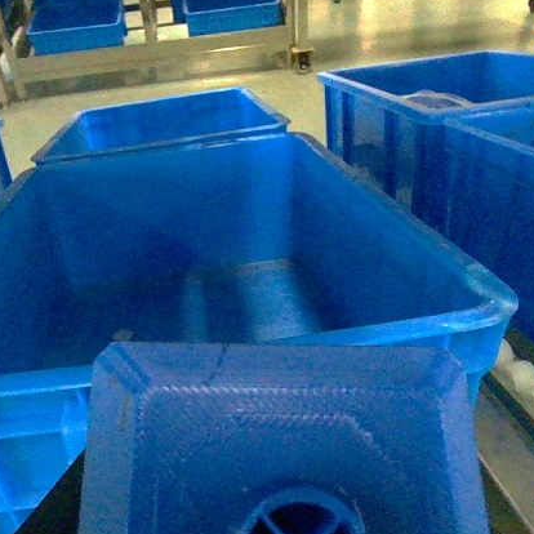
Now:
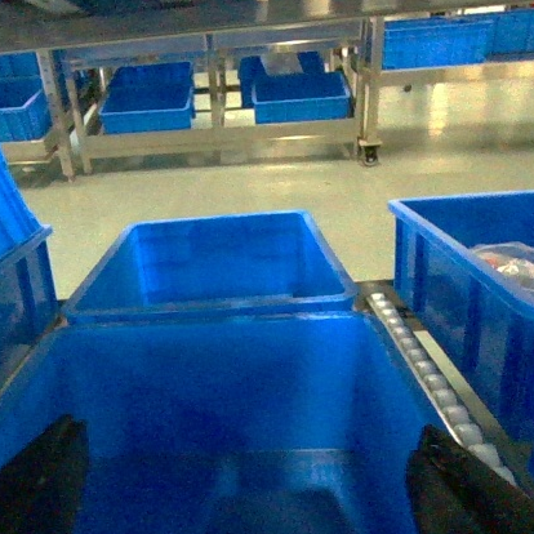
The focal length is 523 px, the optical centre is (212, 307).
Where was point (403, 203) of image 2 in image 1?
[331, 73]
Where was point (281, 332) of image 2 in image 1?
[226, 154]
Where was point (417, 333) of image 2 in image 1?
hidden
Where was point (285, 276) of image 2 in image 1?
hidden
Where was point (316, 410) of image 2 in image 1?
[261, 224]
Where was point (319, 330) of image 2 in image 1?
[258, 149]
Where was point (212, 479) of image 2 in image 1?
[178, 288]
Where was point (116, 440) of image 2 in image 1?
[92, 269]
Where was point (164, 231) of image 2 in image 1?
[112, 115]
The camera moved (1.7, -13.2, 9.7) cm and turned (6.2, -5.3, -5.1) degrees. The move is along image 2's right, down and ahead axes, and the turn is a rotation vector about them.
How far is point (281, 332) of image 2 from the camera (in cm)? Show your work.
Same point in image 1: (226, 154)
Lens distortion: small
Corrected for the turn = (226, 154) rotated by (-6.2, 5.3, 5.1) degrees = (285, 217)
Disparity in y = 217 - 332 = -115 px
Pixels from centre = 217 - 307 = -90 px
Depth = (focal length * move down - pixels from centre * move ahead) / disparity = (523 * (-13.2) - (-90) * 9.7) / (-115) = (-6903.6 - (-873)) / (-115) = -6030.6 / (-115) = 52.4 cm
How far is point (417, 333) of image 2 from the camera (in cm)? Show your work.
Same point in image 1: hidden, so can't triangulate
Depth by eye: about 89.8 cm
